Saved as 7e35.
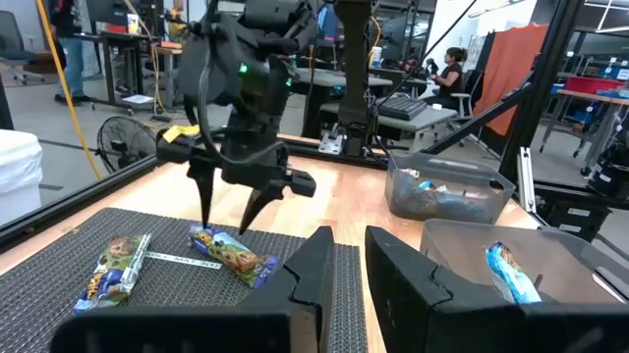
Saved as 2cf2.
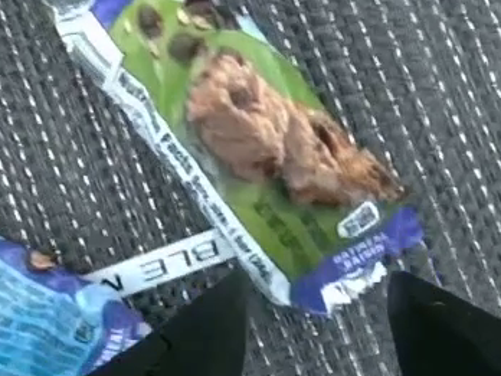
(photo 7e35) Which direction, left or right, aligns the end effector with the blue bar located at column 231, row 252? Left
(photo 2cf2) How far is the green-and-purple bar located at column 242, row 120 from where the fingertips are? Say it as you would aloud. Four centimetres
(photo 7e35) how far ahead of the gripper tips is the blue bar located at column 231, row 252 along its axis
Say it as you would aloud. Twenty-one centimetres
